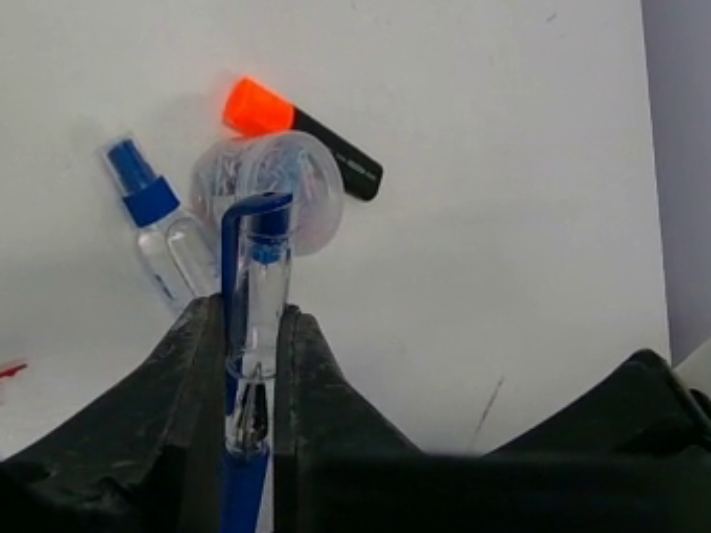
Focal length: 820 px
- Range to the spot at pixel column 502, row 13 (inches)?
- Around 22.3 inches
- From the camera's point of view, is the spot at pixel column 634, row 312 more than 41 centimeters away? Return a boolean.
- True
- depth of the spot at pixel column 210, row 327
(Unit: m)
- Around 0.129 meters
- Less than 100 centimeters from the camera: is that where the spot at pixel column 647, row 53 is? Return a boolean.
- True
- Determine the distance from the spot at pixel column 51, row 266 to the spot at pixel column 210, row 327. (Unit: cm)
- Around 25.6 centimeters
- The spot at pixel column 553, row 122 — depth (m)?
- Around 0.602 meters
